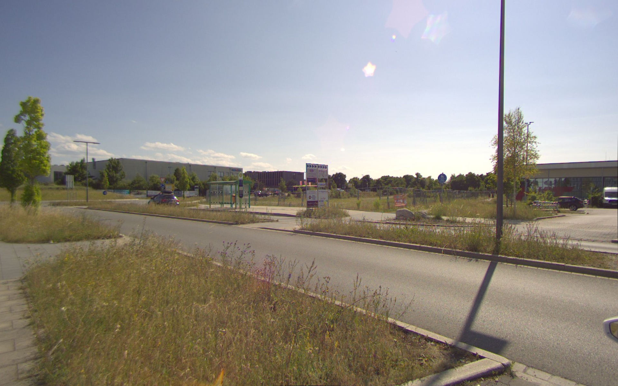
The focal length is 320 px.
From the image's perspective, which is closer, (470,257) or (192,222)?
(470,257)

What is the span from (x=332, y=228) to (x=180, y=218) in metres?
10.3

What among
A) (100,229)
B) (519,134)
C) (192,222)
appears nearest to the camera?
(100,229)

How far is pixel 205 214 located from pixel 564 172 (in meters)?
60.5

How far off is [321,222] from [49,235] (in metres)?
8.82

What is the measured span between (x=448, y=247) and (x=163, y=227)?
10.9 m

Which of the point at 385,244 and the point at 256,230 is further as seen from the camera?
the point at 256,230

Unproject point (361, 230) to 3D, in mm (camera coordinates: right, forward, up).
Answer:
(1606, 10141, -1086)

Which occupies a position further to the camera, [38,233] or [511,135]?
[511,135]

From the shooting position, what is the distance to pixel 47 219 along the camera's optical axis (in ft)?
40.7

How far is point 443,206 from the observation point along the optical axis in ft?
66.8

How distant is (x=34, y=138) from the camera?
15.5m

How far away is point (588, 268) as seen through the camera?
19.3ft

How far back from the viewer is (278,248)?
862cm

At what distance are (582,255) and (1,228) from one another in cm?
1609

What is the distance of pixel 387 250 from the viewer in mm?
8060

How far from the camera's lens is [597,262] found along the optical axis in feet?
20.4

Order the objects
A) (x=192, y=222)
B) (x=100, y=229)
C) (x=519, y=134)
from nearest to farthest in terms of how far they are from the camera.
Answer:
(x=100, y=229)
(x=192, y=222)
(x=519, y=134)

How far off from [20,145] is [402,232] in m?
17.7

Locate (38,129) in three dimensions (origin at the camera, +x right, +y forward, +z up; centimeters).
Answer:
(-1364, 1583, 314)

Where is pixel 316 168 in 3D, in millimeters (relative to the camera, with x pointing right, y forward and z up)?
(362, 22184, 1841)

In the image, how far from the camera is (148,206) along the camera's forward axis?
22.7 m

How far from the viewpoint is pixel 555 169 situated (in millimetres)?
54051
